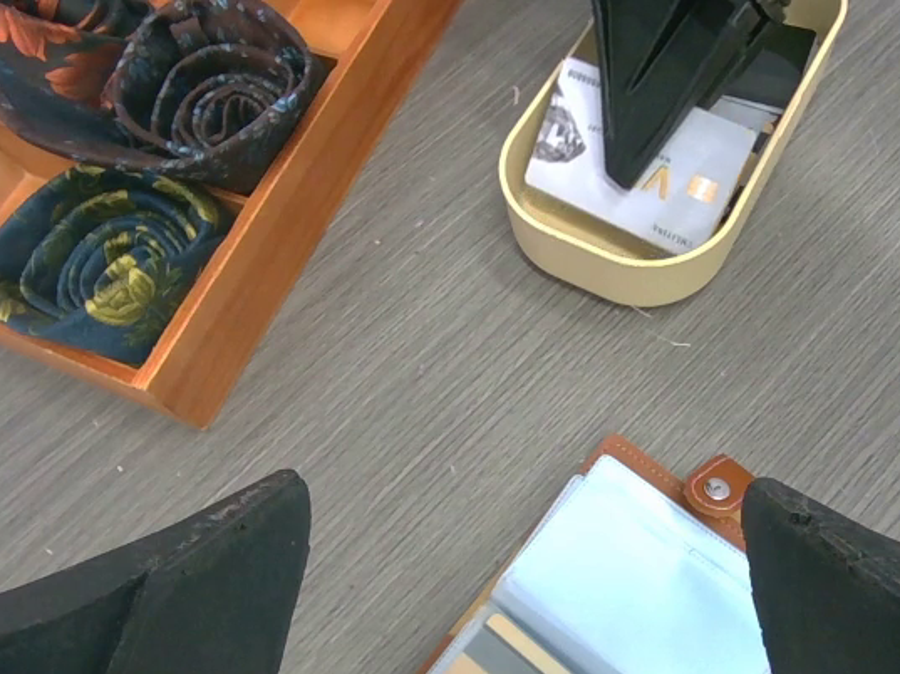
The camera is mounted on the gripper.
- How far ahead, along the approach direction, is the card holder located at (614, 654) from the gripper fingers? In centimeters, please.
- 1.6 cm
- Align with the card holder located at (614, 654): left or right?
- right
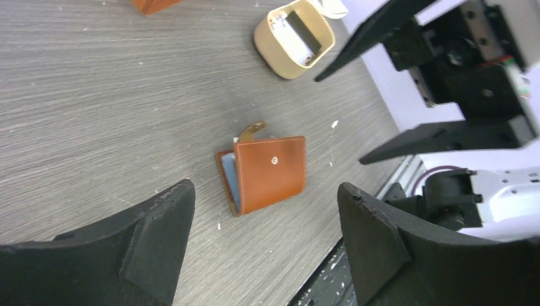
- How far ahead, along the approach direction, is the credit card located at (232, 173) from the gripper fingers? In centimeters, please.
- 9.3 cm
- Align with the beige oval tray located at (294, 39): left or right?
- right
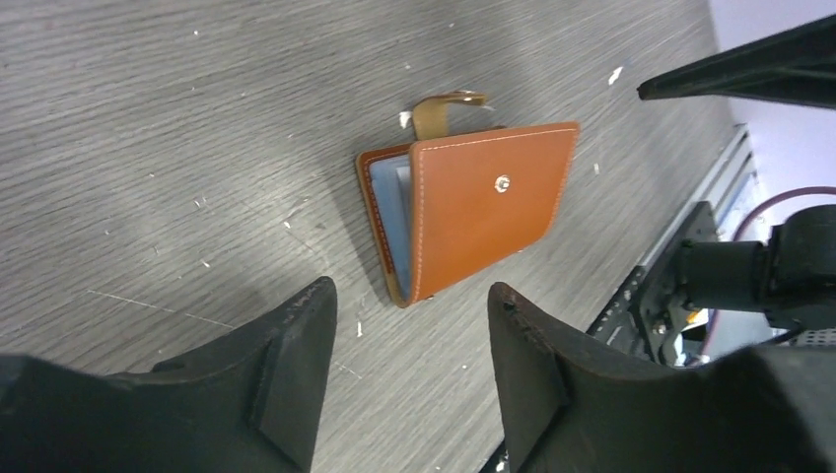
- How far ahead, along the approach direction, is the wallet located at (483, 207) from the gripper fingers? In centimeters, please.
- 5.6 cm
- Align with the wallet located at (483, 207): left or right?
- right
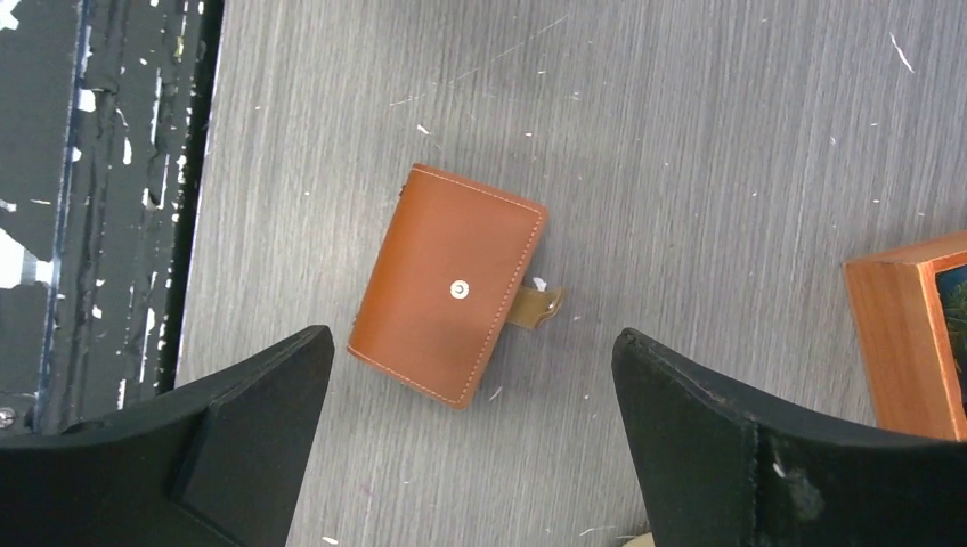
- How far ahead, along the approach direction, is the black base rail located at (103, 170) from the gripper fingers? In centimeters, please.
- 13.3 cm
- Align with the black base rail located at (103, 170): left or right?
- left
